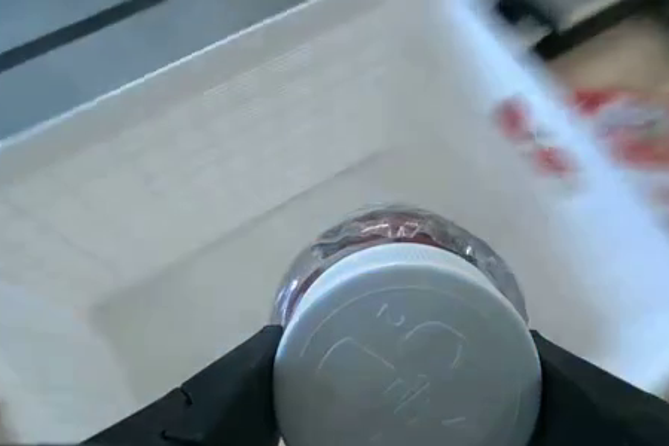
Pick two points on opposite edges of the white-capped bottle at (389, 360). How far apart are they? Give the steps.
Real size ≈ 4.6 cm
Edges: (277, 360), (537, 360)
Apparent size = 537 - 277 = 260 px
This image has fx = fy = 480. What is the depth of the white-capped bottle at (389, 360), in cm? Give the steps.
Distance = focal length · real size / apparent size = 480 · 4.6 / 260 = 8.5 cm
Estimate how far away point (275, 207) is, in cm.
43.5
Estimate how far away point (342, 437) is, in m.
0.09
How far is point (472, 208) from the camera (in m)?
0.42
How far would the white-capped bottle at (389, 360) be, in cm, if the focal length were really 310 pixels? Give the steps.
Distance = focal length · real size / apparent size = 310 · 4.6 / 260 = 5.5 cm
